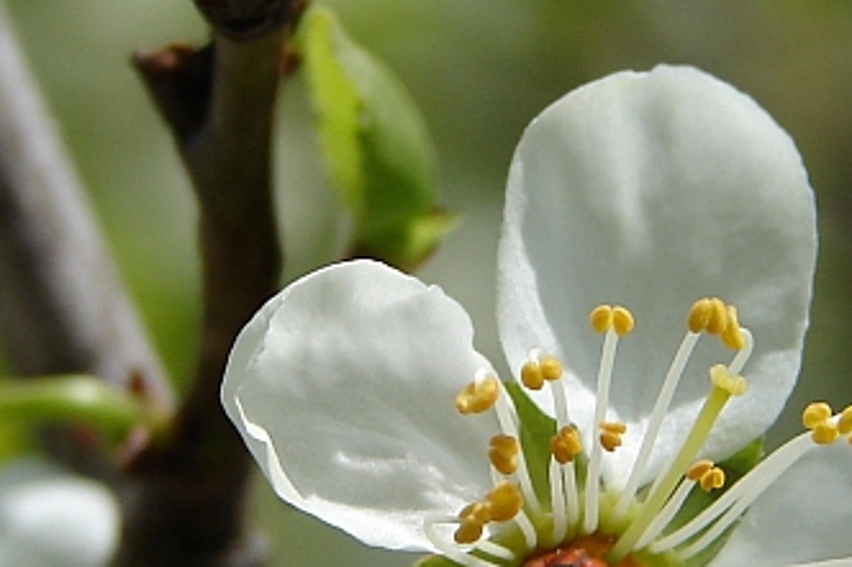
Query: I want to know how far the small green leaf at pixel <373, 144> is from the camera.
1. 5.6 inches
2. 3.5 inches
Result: 2
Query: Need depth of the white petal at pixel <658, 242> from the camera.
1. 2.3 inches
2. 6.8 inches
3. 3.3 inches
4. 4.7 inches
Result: 3
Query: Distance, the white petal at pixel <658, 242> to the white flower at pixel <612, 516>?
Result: 0.4 inches
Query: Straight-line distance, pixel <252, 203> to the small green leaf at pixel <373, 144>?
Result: 0.2 inches
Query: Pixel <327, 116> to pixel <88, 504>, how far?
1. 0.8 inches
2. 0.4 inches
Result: 1
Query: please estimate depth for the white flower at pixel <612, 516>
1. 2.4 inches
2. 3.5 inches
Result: 2
